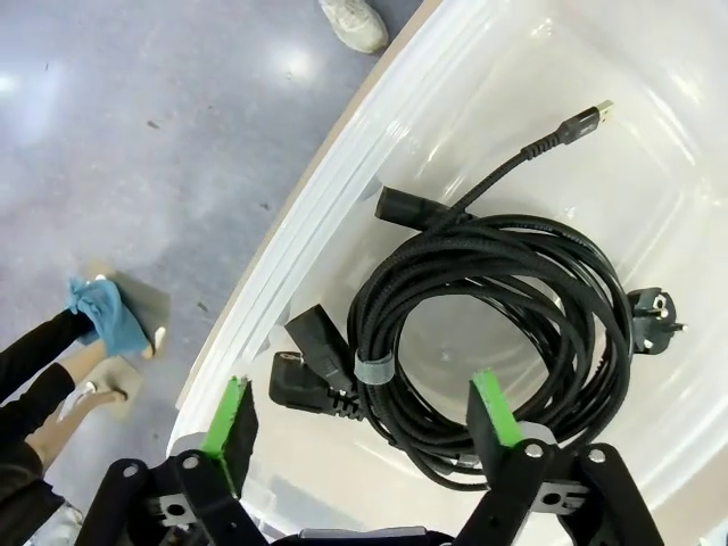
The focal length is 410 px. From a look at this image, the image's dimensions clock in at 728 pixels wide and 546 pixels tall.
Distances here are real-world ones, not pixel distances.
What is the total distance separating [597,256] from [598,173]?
58 mm

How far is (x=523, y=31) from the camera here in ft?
0.56

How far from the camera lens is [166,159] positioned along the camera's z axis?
114.9cm

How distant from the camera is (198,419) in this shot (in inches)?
6.43

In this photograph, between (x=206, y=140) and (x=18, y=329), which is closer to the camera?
(x=206, y=140)

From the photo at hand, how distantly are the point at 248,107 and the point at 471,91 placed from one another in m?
1.03

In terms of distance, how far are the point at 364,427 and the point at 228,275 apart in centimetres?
107.5

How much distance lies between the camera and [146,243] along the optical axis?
4.129 feet

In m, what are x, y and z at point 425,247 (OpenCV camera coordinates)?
(0.027, -0.014, 0.176)

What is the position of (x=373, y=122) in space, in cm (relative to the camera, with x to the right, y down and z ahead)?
(0.3, -4.7, 11.6)

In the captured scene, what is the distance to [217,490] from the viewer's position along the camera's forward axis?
0.08 meters

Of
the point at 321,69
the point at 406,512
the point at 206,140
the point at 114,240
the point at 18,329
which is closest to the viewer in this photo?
the point at 406,512

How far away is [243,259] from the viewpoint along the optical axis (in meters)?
1.22

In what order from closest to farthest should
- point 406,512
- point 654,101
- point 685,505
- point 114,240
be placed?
point 654,101 → point 406,512 → point 685,505 → point 114,240

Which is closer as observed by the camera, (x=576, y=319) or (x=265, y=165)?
(x=576, y=319)

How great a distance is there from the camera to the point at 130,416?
5.127 feet

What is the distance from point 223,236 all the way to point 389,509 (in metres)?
1.10

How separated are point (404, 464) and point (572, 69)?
27.2 cm

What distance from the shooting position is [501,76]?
18.7 cm

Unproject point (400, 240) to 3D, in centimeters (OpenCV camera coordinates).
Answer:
(2.0, -2.1, 21.7)

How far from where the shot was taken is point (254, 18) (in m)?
0.97

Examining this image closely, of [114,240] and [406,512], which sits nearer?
[406,512]

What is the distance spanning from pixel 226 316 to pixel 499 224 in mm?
125
